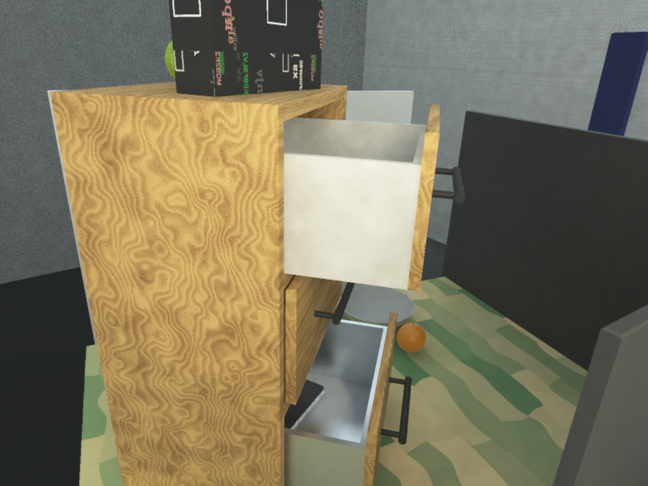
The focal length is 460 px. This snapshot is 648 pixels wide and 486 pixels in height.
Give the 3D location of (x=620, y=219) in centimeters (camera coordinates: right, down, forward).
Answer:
(52.6, -4.2, 81.0)

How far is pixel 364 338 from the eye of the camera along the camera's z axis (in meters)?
0.793

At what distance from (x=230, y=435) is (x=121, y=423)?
15.1 centimetres

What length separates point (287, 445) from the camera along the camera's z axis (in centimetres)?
56.2

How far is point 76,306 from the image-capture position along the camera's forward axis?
2.479 metres

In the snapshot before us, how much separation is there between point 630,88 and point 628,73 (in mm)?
77

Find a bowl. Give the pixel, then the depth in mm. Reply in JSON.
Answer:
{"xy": [378, 305], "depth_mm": 1108}

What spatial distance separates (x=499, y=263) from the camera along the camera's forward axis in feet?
3.574

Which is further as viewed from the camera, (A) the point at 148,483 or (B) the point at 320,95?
(A) the point at 148,483

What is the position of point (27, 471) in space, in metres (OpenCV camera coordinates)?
(-0.981, 0.756, 1.511)

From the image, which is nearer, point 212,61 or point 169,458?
point 212,61

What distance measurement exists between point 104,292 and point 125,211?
0.108 metres

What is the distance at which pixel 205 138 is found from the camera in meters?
0.412

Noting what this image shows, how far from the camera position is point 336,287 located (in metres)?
0.723

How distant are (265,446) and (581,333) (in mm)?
695

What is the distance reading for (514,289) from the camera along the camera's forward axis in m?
1.056

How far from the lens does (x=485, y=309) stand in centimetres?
112.2

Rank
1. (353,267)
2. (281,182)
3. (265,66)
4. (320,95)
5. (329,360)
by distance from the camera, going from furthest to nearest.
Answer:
(329,360), (320,95), (265,66), (353,267), (281,182)
